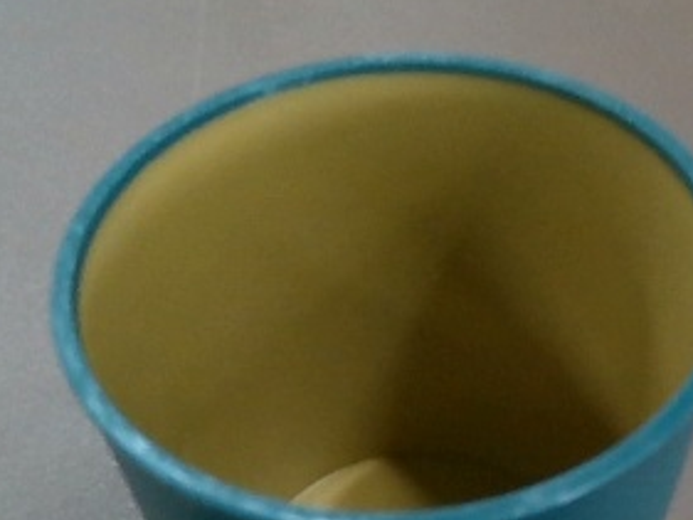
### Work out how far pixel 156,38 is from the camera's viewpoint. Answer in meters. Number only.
0.360

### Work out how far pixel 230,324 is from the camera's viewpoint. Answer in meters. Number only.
0.157

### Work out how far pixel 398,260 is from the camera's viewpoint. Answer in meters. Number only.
0.165

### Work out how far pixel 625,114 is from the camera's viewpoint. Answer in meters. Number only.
0.132

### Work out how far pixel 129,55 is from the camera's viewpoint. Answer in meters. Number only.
0.351

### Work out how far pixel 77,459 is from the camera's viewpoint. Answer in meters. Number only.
0.218

